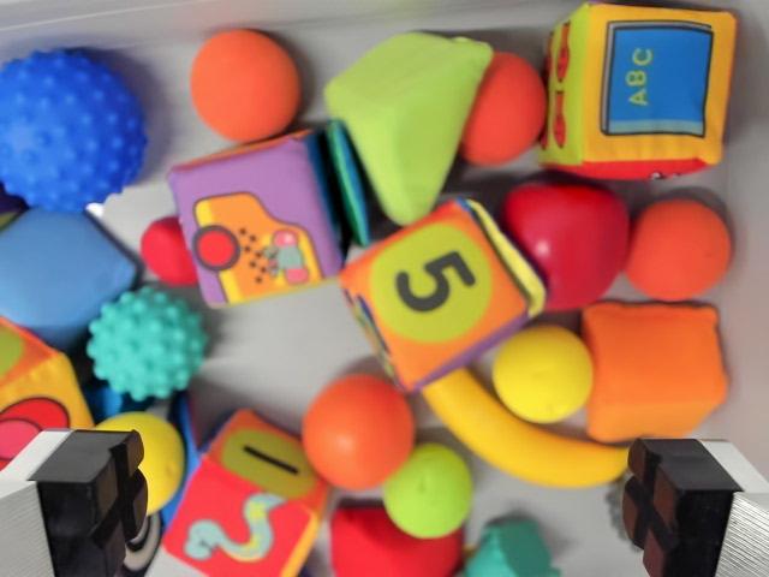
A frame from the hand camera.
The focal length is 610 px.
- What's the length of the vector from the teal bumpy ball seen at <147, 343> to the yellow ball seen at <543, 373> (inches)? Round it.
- Best guess: 9 in.
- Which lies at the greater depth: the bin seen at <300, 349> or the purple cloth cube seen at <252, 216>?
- I think the bin.
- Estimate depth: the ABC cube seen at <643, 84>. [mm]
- I'd estimate 304 mm.
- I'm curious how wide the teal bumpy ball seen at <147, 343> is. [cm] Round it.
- My estimate is 7 cm.
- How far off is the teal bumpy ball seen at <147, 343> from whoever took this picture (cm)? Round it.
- Roughly 36 cm.
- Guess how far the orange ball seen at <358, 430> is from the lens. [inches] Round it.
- Estimated at 15 in.
